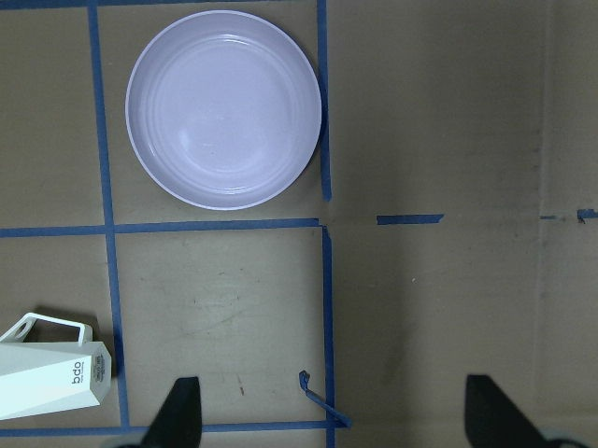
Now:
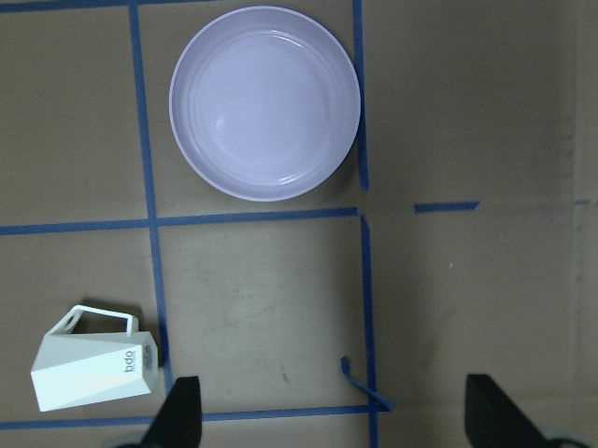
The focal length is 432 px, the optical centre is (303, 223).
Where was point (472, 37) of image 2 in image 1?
[438, 48]
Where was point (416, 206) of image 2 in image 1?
[378, 218]
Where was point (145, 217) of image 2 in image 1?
[101, 223]
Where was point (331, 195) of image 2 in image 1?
[292, 205]
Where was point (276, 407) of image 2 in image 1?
[233, 420]
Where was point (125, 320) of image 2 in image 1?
[78, 329]
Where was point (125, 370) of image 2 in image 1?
[73, 381]
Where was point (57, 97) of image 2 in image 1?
[13, 98]
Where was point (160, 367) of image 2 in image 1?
[113, 377]
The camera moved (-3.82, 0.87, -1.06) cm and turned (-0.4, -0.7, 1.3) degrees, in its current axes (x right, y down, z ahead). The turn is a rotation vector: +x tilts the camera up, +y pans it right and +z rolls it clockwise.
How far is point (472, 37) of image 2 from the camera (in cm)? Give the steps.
Match in image 1: (438, 48)
Lens distortion: small
Corrected for the turn = (438, 48) rotated by (0.4, 0.7, -1.3) degrees = (440, 41)
Parallax in x = 440 − 472 = -32 px
Pixels from centre = 440 − 303 = 137 px
Depth = (focal length × move right − pixels from centre × move ahead) / parallax = (432 × (-3.82) − 137 × (-1.06)) / (-32) = (-1650.24 − (-145.22)) / (-32) = -1505.02 / (-32) = 47.0 cm
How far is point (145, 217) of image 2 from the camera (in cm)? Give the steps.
Match in image 1: (101, 223)
Lens distortion: small
Corrected for the turn = (101, 223) rotated by (0.4, 0.7, -1.3) degrees = (107, 224)
Parallax in x = 107 − 145 = -38 px
Pixels from centre = 107 − 303 = -196 px
Depth = (focal length × move right − pixels from centre × move ahead) / parallax = (432 × (-3.82) − (-196) × (-1.06)) / (-38) = (-1650.24 − 207.76) / (-38) = -1858 / (-38) = 48.9 cm
